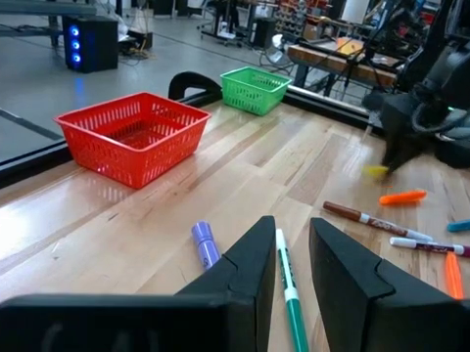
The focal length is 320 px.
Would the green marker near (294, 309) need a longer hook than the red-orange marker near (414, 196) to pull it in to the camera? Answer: no
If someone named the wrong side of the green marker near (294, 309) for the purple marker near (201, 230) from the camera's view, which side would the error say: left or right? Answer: right
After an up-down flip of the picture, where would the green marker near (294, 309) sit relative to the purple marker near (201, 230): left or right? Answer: right
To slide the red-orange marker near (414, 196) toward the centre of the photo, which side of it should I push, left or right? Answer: right
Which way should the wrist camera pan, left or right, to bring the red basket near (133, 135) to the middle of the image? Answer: left
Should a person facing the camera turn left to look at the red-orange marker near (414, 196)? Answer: yes
